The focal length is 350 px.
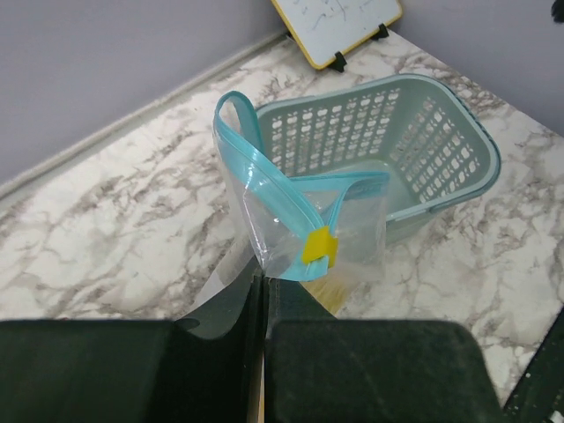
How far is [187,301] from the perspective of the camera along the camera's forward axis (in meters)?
0.48

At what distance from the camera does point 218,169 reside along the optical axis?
0.59 metres

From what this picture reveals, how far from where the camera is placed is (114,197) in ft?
1.81

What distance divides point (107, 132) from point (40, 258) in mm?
245

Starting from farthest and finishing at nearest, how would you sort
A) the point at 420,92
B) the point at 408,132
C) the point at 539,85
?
the point at 539,85 → the point at 408,132 → the point at 420,92

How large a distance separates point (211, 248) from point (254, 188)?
0.42 meters

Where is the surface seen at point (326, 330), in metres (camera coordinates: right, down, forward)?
(0.004, 0.011, 0.033)

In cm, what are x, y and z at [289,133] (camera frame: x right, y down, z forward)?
(0.6, -11.4, 47.8)

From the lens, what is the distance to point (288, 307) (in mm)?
85

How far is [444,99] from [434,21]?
1.340 feet

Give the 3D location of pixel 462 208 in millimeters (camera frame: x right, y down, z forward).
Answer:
(298, -13, 579)

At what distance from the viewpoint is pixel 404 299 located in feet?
1.65

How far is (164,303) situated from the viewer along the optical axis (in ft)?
1.58

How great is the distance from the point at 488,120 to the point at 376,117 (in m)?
0.31

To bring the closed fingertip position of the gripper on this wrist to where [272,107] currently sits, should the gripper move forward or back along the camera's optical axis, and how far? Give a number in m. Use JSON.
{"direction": "forward", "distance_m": 0.281}

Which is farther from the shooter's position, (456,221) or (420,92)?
(456,221)

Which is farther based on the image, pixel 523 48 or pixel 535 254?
pixel 523 48

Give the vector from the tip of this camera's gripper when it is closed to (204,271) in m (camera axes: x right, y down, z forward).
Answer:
(-0.110, 0.063, 0.355)

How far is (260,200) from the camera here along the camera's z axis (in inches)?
4.78

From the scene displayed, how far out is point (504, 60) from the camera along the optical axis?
69.1cm

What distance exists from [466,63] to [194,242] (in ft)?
2.26

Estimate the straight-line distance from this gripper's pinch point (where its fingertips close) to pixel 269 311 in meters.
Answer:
0.07

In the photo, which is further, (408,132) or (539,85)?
(539,85)

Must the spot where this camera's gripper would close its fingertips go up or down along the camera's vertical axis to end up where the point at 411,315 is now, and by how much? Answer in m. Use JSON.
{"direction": "down", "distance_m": 0.124}

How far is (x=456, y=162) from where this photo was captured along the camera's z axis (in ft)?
1.54

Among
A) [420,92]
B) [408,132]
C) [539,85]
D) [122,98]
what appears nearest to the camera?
[420,92]

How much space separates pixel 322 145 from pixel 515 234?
351 mm
